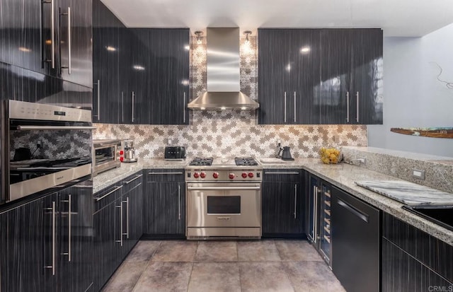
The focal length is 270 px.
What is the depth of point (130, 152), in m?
3.55
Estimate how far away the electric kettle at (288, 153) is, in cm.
368.0
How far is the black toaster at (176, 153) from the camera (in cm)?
365.2
